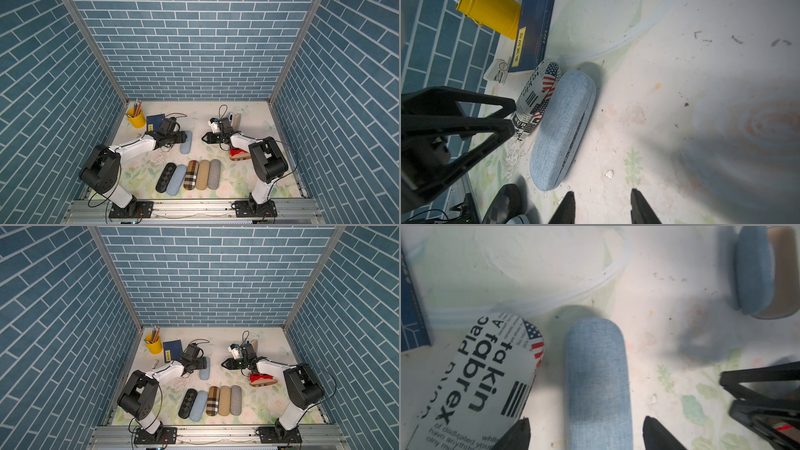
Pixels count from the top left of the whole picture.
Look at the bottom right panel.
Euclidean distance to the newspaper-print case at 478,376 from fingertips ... 8 centimetres
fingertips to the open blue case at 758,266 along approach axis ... 18 centimetres
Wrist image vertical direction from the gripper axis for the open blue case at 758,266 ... Up
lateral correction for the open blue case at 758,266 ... Right
